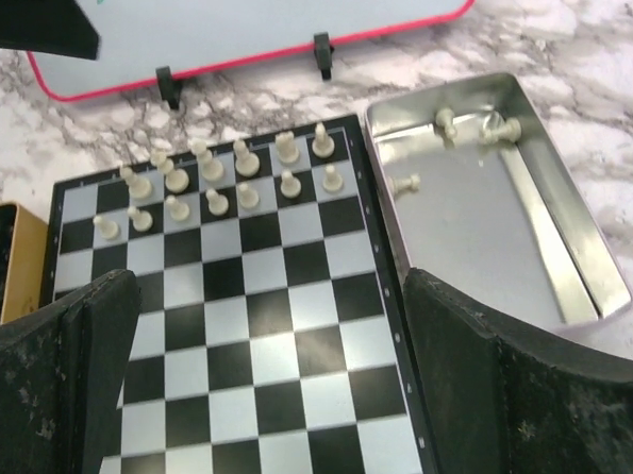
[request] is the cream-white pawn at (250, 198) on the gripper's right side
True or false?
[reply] False
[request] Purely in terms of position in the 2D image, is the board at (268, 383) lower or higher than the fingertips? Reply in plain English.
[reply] In the 2D image, the board at (268, 383) appears lower than the fingertips.
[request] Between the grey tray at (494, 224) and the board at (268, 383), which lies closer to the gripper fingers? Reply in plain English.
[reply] It's the board.
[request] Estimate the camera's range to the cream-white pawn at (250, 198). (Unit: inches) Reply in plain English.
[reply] Its depth is about 14.4 inches.
